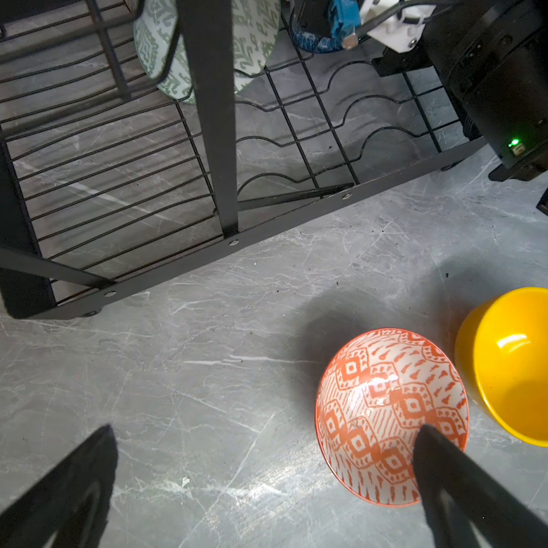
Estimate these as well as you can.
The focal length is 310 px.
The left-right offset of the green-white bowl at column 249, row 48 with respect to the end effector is 13 mm to the left.
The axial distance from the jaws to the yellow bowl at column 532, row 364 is 145 mm.
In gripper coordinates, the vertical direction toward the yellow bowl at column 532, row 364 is down.
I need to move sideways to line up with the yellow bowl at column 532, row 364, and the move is 239 mm to the right.
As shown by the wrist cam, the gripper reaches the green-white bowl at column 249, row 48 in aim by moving up.
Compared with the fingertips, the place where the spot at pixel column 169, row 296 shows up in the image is higher.
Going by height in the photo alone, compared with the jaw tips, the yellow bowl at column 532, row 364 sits higher.
